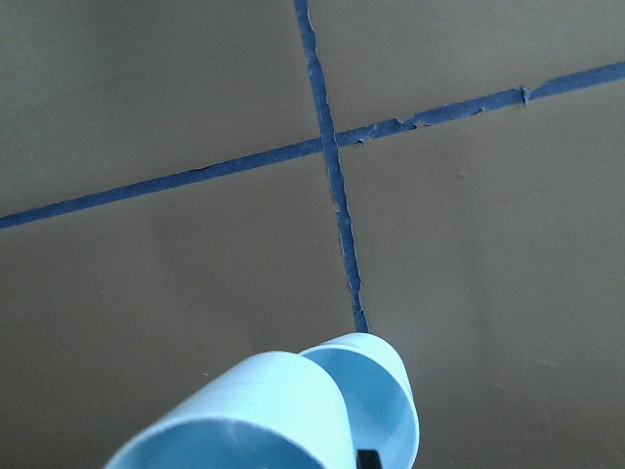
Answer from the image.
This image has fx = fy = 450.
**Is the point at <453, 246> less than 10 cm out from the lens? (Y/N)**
N.

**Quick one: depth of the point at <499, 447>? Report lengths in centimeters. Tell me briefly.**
From the viewpoint of this photo, the point at <499, 447> is 28.2 cm away.

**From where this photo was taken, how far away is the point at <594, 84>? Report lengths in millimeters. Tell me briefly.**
The point at <594, 84> has a depth from the camera of 270 mm.

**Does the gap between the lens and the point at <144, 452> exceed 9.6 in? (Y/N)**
N.

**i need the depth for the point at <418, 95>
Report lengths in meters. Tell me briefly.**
In camera coordinates, the point at <418, 95> has a depth of 0.295 m.

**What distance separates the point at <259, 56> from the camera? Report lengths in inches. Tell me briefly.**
The camera sees the point at <259, 56> at a depth of 12.7 in.

